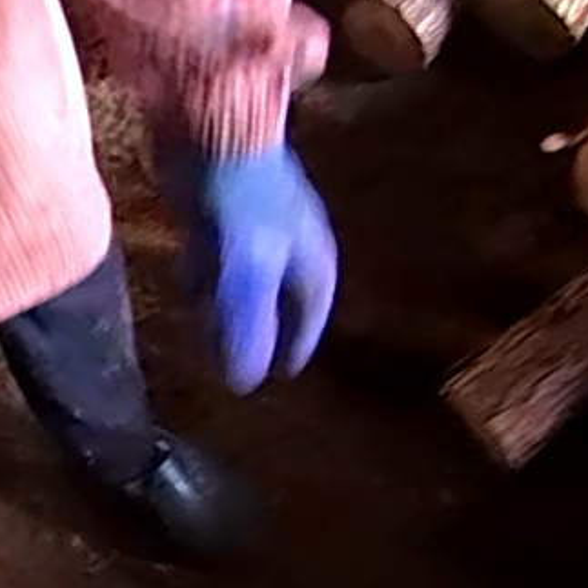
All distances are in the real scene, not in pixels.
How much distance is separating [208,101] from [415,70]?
0.983m

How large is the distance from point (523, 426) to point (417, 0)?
60.0cm

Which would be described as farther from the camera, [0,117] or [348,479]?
[348,479]

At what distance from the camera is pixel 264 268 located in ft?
1.521

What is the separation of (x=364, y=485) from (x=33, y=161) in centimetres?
59.9

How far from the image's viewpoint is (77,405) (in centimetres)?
86.5

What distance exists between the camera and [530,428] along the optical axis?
948 mm

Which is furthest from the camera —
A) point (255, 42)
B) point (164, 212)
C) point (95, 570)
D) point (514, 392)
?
point (164, 212)

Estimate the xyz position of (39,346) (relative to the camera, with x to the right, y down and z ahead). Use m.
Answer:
(-0.190, 0.038, 0.799)

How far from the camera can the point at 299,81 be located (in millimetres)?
443

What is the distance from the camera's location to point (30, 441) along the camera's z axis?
111.4cm

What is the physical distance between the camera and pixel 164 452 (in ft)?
3.390

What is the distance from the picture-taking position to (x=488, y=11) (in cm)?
138.5

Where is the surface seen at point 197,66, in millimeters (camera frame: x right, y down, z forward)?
(-38, -90, 408)

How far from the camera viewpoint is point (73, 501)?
108.3cm

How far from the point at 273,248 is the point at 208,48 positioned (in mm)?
100

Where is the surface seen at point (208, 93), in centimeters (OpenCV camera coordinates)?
(-3.5, -8.1, 41.8)

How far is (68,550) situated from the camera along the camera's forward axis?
105.4 cm

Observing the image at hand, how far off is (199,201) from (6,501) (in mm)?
720

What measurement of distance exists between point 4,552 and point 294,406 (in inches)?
12.41

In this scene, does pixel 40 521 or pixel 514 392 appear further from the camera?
pixel 40 521

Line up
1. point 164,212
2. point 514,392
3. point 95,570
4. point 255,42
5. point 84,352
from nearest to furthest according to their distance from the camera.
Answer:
point 255,42
point 84,352
point 514,392
point 95,570
point 164,212

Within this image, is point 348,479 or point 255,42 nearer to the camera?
point 255,42
